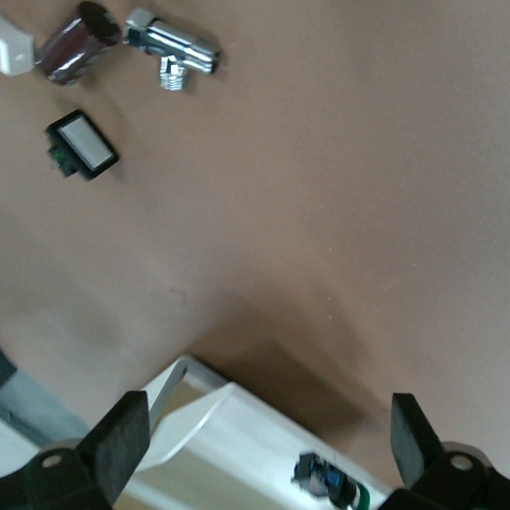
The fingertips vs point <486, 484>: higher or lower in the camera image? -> higher
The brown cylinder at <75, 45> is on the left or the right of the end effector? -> left
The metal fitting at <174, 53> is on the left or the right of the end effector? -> left
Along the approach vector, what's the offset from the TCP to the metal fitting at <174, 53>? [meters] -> approximately 0.114 meters
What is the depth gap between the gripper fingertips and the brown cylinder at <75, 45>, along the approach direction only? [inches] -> approximately 5.0 inches
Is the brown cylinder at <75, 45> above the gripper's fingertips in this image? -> yes
